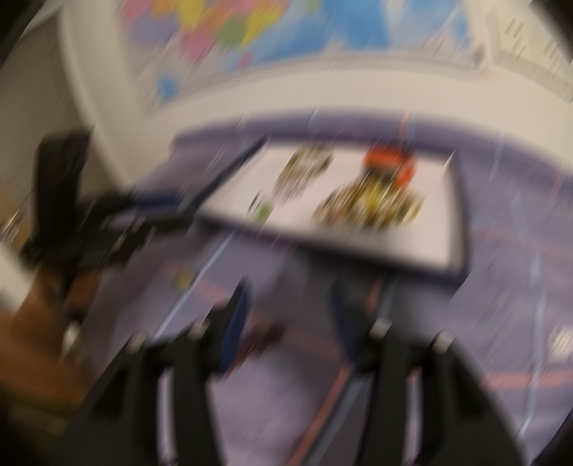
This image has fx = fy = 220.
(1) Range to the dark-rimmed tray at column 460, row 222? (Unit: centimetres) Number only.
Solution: 15.7
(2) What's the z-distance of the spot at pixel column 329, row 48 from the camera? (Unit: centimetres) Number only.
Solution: 26.5
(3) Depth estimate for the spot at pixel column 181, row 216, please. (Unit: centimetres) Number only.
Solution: 17.7
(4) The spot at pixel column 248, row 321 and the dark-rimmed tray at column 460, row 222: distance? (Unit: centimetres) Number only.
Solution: 20.8
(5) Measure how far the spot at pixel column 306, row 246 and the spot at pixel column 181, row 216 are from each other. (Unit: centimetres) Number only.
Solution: 11.3
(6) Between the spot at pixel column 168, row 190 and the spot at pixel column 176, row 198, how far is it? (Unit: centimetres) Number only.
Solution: 18.6
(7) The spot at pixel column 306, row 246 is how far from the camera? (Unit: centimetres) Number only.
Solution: 18.1
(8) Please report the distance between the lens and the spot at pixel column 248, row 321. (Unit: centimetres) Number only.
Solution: 16.7
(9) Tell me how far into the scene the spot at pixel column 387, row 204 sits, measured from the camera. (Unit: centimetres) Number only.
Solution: 20.4
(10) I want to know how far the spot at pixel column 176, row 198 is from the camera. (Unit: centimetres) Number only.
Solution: 22.0
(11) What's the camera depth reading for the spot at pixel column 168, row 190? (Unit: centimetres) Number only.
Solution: 36.9
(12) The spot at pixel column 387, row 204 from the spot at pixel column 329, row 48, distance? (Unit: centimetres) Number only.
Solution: 28.2
